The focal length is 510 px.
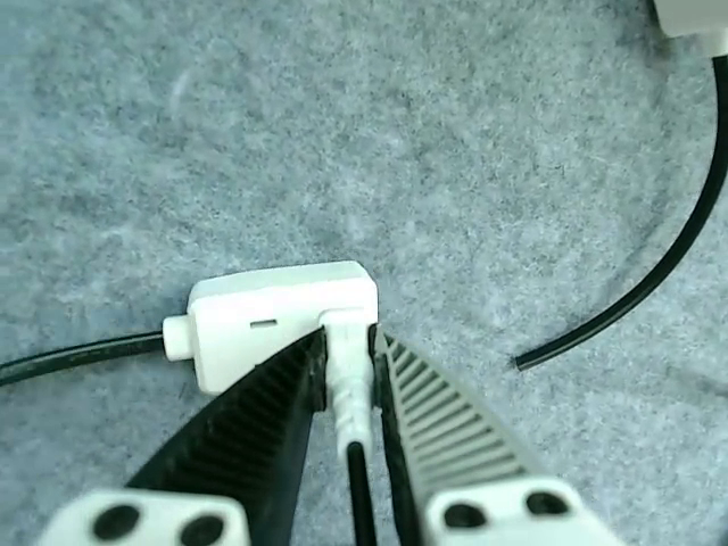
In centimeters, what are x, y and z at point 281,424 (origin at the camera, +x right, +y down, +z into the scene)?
(-1.6, 2.8, 9.7)

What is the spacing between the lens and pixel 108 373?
16.7cm

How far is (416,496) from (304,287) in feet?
0.279

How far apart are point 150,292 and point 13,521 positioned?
0.094 meters

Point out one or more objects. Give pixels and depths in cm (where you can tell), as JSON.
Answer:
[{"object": "white outlet socket", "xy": [279, 309], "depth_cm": 15.3}, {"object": "grey carpet", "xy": [478, 149]}, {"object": "white plug", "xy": [346, 387], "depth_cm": 12.0}]

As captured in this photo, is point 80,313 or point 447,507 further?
point 80,313

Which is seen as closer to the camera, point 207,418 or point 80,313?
point 207,418

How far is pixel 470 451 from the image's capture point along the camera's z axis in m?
0.087

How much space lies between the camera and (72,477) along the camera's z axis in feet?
0.574

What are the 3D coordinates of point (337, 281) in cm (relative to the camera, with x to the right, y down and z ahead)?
(-0.8, 0.2, 15.6)

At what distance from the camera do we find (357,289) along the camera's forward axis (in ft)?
0.515

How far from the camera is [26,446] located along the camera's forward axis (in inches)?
6.67

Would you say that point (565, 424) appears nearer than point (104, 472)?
No

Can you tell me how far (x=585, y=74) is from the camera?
0.599 ft

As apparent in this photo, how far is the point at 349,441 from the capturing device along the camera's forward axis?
11.0cm

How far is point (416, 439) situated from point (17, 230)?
0.142 m

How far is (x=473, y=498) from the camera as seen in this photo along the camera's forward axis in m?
0.074

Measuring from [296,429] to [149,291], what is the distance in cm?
9.6
